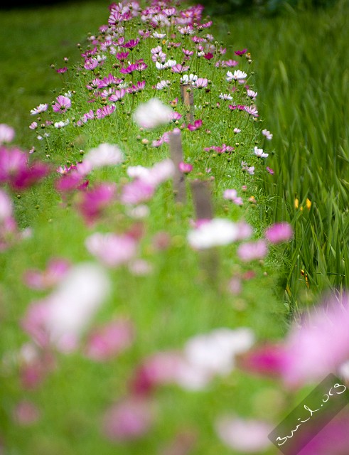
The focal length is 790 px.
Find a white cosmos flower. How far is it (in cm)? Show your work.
Position in the image: (213, 234)
Edge pixels: (188, 239), (238, 227)
Size in pixels = sqrt((238 - 188)^2 + (239 - 227)^2) = 51 px
Physical size ≈ 7.0 cm
Depth = focal length * physical size / size in pixels = 790 * 7.0 / 51 = 108.4 cm
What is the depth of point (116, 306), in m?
1.035
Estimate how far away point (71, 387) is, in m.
0.952
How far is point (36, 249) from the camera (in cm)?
128.2
